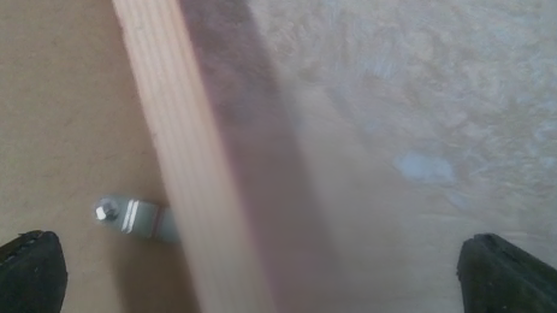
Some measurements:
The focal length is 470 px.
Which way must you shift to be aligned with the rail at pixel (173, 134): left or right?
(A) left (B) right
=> A
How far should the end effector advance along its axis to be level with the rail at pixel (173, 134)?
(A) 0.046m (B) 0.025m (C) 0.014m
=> B
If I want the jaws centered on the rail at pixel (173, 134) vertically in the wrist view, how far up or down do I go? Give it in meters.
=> 0.014m up
